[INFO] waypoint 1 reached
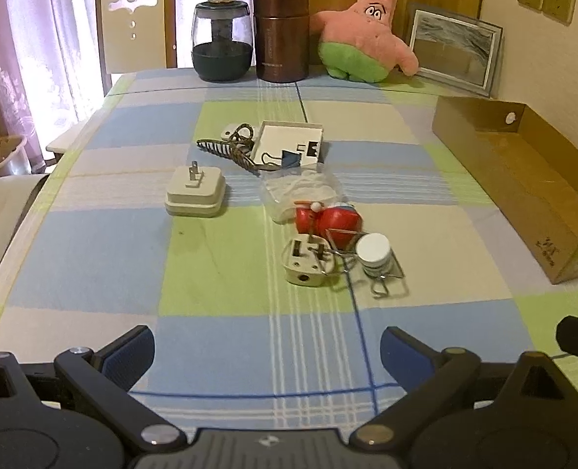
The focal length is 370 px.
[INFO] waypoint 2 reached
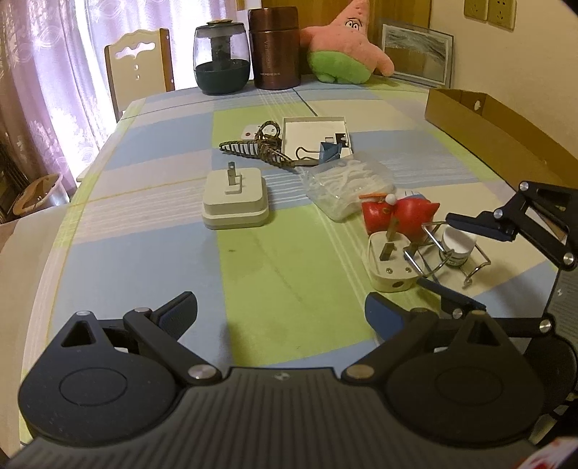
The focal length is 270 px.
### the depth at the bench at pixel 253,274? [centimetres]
About 21.3 centimetres

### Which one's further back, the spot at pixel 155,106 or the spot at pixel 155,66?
The spot at pixel 155,66

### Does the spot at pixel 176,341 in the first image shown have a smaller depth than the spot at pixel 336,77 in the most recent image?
Yes

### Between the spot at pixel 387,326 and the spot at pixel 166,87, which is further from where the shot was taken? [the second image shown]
The spot at pixel 166,87

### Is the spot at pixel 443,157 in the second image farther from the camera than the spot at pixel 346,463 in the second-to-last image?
Yes

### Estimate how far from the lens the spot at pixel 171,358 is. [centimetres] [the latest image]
About 6.4 centimetres

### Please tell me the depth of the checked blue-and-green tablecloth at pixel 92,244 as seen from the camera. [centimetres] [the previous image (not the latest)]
About 35.6 centimetres

